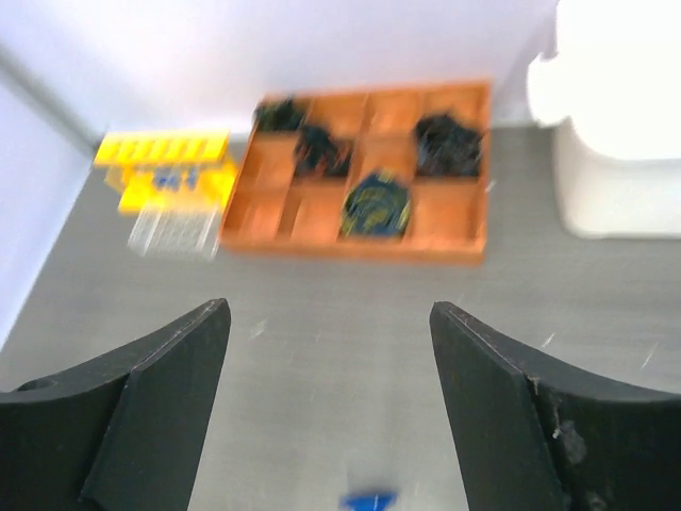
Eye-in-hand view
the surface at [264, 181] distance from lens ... 25.4 inches
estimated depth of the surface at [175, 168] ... 23.7 inches
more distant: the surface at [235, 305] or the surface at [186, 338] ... the surface at [235, 305]
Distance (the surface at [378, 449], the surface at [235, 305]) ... 10.3 inches
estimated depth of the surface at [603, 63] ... 18.4 inches
